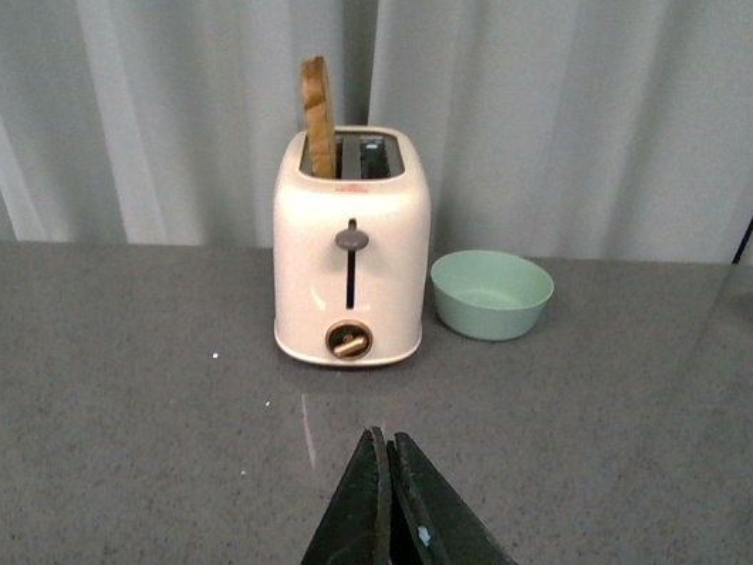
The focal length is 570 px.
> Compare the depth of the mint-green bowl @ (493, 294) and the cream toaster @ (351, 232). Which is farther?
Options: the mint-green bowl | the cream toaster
the mint-green bowl
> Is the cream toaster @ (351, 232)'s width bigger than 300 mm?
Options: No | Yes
No
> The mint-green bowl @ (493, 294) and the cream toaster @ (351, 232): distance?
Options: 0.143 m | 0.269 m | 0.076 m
0.269 m
